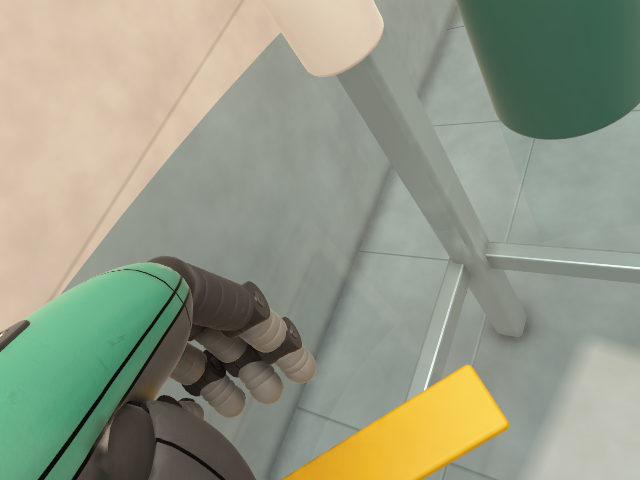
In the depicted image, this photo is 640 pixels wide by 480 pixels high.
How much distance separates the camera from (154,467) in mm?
87

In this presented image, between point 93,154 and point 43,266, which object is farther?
point 93,154

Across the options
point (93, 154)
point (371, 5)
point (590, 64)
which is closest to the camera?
point (590, 64)

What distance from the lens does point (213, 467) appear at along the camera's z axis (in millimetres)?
94

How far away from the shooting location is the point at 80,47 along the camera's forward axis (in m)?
0.666

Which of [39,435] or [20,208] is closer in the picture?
[39,435]

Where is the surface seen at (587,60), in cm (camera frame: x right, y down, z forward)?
(10.7, -7.2, 19.8)

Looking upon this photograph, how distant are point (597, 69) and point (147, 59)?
68.9 cm

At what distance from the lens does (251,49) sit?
90.8cm

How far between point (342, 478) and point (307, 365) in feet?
0.154

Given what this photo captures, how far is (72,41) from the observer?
657mm

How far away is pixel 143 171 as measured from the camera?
2.470 ft

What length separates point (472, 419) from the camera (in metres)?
0.186

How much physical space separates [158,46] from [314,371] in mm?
699

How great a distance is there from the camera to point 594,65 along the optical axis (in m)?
0.200

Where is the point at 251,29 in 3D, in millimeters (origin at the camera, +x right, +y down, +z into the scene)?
(-125, -384, 904)

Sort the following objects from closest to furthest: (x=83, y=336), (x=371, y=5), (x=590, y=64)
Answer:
1. (x=83, y=336)
2. (x=590, y=64)
3. (x=371, y=5)

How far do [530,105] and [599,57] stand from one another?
0.033 m

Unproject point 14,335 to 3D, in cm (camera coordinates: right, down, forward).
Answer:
(-6.0, 1.9, 9.7)

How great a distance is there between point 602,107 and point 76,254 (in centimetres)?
65.7

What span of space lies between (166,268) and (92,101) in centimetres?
64.6

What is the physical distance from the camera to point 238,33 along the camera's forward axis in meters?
0.881

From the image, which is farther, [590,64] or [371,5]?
[371,5]
